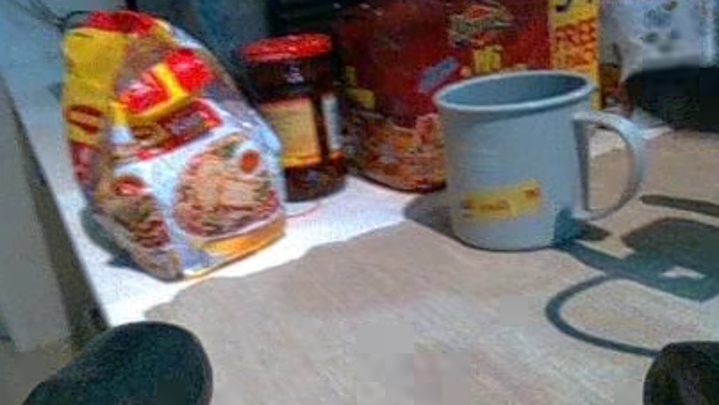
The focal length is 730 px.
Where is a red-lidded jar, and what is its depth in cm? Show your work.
Position in the image: (288, 68)
Edges: (283, 36), (323, 196)
Apparent span = sqrt((323 - 283)^2 + (196 - 36)^2) = 165 px
Physical span ≈ 11.2 cm
Distance from the camera = focal length * physical span / apparent span = 730 * 11.2 / 165 = 49.6 cm
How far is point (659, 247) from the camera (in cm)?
37.2
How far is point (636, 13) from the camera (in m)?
0.514
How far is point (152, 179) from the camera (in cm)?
39.7
